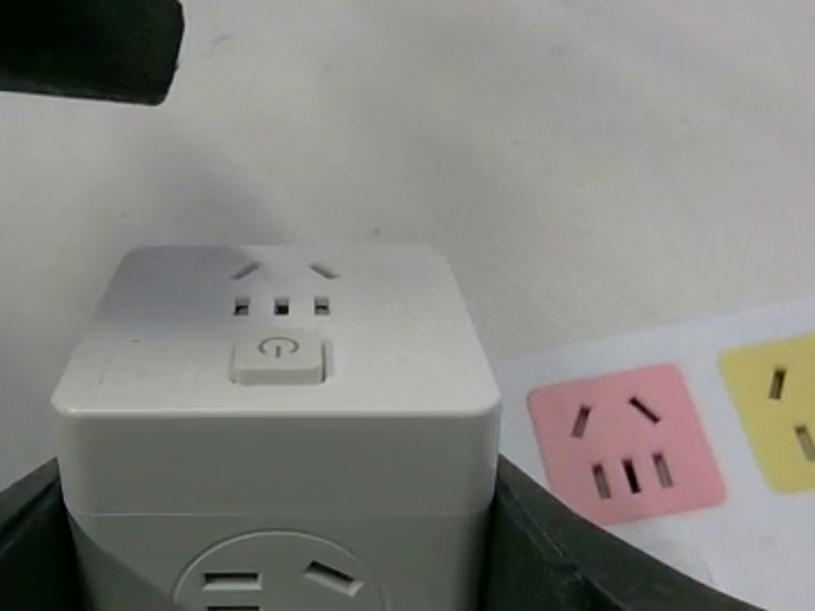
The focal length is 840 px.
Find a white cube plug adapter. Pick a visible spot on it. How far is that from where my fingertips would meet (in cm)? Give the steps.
Where the fingertips would meet: pixel (284, 462), depth ≈ 14.9 cm
White cube plug adapter: pixel (281, 410), depth ≈ 10.5 cm
Ahead = object depth − fingertip depth = 10.5 − 14.9 = -4.4 cm
Right of the fingertips ≈ 0.1 cm
Down from the fingertips ≈ -1.2 cm
Straight-line distance = √(ahead² + right² + down²) = √((-4.4)² + 0.1² + (-1.2)²) = 4.6 cm
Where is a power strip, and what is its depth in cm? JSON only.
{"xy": [779, 452], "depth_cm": 17.0}
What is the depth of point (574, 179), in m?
0.251
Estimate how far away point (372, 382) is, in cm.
11.0
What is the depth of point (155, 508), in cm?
11.0
